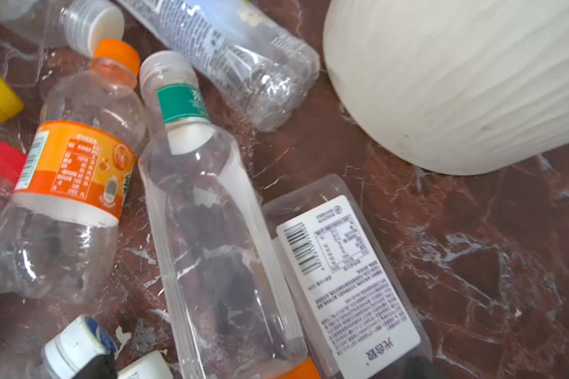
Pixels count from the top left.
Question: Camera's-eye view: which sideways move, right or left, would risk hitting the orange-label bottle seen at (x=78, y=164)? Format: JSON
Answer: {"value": "left"}

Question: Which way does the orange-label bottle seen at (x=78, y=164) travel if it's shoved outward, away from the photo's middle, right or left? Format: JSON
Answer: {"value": "left"}

